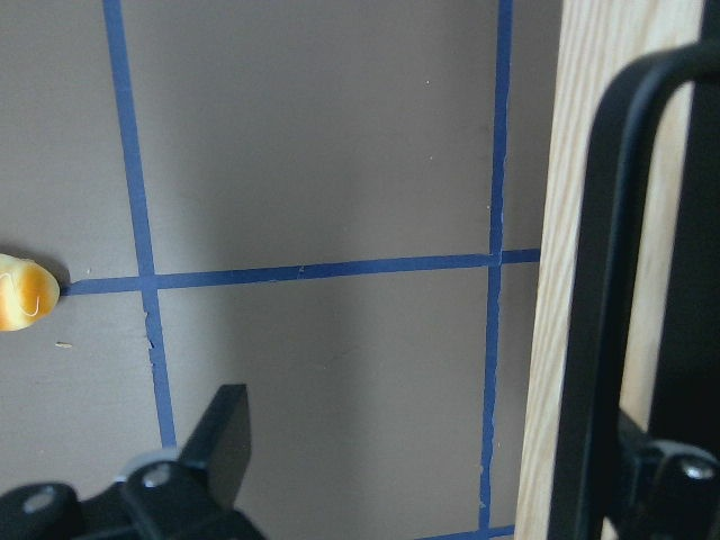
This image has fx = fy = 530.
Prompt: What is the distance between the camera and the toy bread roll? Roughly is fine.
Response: Roughly 12 inches.

